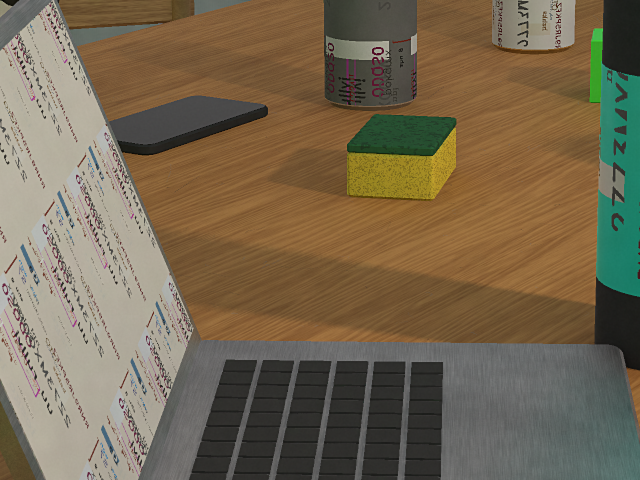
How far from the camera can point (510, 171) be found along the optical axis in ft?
4.989

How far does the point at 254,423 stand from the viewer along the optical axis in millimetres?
1018

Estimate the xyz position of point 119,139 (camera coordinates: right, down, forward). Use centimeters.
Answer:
(-14.8, -7.4, 158.9)

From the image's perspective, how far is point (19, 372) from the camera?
2.721 feet

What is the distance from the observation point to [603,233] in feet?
3.697

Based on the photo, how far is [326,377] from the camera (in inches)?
42.45

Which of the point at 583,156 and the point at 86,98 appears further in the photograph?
the point at 583,156

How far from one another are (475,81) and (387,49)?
142 mm

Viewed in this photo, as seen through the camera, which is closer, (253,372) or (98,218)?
(98,218)

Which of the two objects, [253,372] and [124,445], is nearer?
[124,445]

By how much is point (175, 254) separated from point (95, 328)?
38.2cm

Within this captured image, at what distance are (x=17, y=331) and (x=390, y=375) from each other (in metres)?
0.283

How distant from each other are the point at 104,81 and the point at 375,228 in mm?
508

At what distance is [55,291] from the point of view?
2.994ft

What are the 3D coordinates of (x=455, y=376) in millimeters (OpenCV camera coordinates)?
(68, 68, 1081)

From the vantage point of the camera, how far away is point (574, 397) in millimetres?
1050

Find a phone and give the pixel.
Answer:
(182, 123)

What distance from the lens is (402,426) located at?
1015mm
